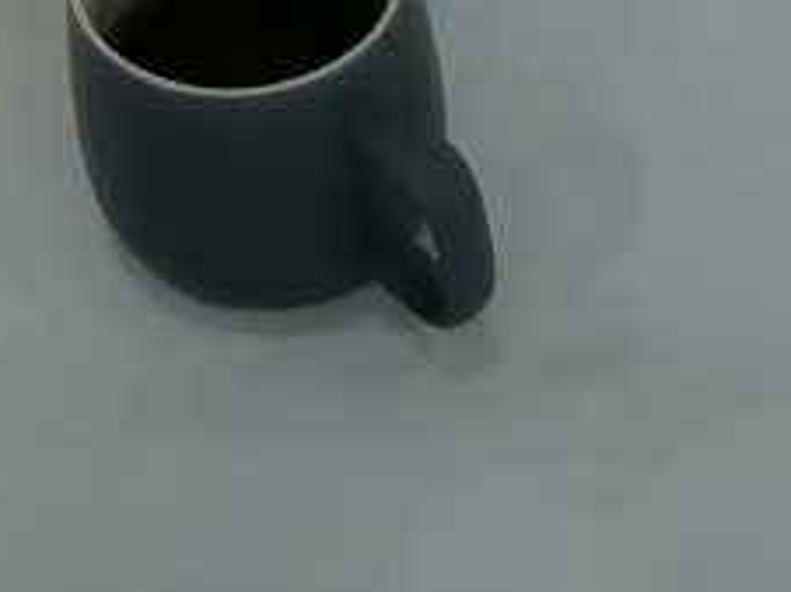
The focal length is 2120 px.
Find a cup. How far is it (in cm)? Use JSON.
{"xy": [309, 187], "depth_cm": 51.8}
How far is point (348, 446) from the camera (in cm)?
54.4
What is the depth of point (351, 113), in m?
0.51
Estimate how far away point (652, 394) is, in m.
0.55
